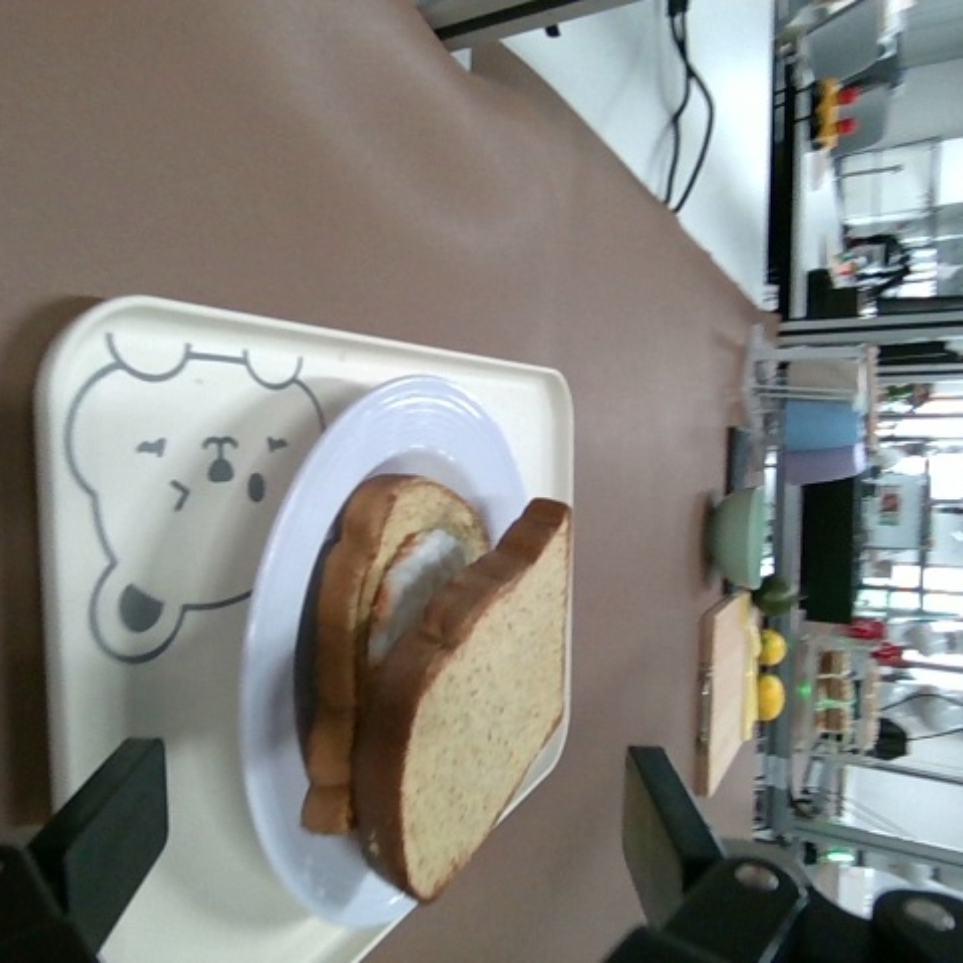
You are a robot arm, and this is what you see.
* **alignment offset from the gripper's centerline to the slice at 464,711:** 1.7 centimetres right, 2.4 centimetres down
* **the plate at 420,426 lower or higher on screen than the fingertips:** Higher
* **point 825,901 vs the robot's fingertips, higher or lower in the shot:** Lower
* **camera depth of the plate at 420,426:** 32.9 centimetres
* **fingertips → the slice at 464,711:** 10.8 centimetres
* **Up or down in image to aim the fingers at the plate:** Up
